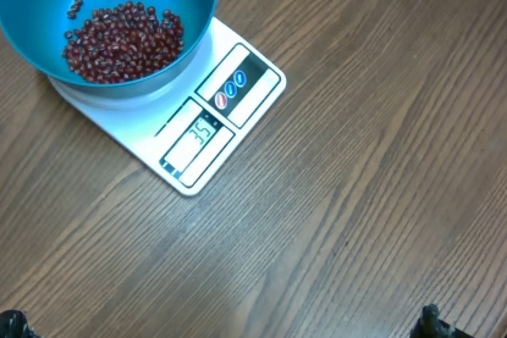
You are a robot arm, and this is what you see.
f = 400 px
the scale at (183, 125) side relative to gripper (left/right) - left
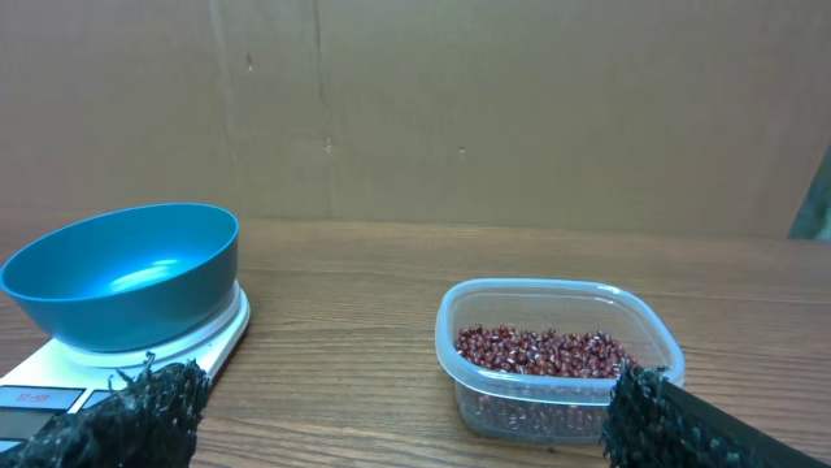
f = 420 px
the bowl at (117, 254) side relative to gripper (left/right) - left
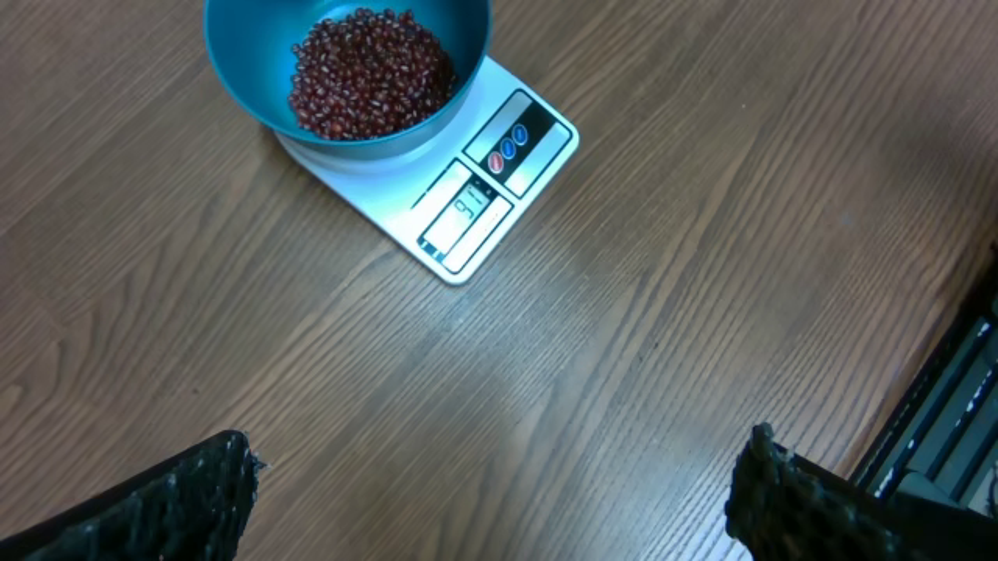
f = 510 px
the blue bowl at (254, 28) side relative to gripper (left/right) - left
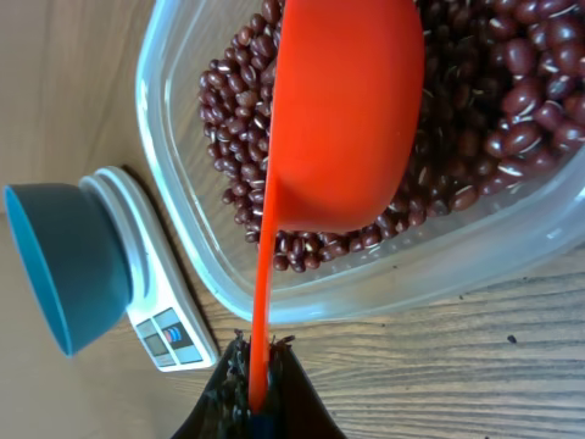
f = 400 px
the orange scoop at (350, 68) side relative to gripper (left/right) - right
